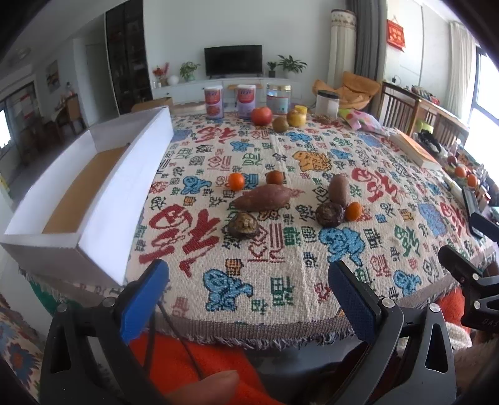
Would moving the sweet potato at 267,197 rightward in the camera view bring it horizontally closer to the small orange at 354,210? Yes
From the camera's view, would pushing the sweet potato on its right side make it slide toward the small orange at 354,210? No
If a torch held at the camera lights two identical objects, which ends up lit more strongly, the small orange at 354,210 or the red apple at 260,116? The small orange
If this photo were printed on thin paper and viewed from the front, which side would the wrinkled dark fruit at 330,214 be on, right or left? Right
